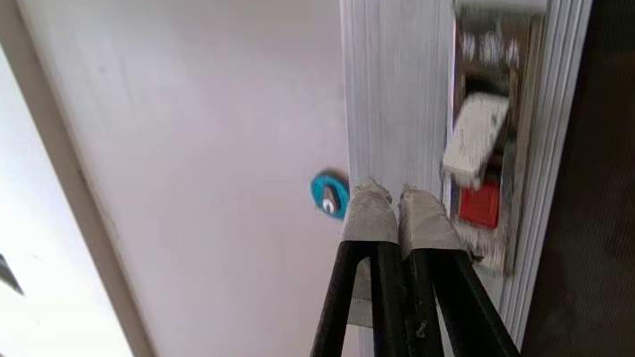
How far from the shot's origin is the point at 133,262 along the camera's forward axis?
3.082 feet

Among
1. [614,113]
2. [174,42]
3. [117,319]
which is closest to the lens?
[614,113]

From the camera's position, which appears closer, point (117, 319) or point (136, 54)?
point (136, 54)

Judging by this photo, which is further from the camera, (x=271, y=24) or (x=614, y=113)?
(x=271, y=24)

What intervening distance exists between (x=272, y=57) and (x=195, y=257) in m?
0.377

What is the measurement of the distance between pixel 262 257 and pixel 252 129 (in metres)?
0.181

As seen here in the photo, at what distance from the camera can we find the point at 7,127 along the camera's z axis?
881mm

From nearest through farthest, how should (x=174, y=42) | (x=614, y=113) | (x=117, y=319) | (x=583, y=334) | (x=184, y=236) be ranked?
1. (x=614, y=113)
2. (x=583, y=334)
3. (x=174, y=42)
4. (x=184, y=236)
5. (x=117, y=319)

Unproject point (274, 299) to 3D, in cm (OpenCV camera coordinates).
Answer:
(-5.4, 15.2, 72.2)

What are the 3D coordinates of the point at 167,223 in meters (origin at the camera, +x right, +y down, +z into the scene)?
(-0.203, 0.062, 0.799)

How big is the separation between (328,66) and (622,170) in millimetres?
231

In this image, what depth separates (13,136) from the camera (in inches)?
34.95

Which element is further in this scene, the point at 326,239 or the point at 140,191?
the point at 140,191

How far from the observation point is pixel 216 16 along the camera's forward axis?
52.9cm

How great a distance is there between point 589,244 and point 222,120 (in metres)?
0.365

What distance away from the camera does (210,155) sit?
25.54 inches

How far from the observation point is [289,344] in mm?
758

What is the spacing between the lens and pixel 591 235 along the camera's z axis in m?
0.420

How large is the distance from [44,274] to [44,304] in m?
0.150

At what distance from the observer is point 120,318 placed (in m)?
1.036

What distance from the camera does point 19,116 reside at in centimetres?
83.8

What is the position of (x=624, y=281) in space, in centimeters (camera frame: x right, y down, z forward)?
(23.1, 7.8, 42.2)

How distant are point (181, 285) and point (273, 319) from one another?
19.3 cm
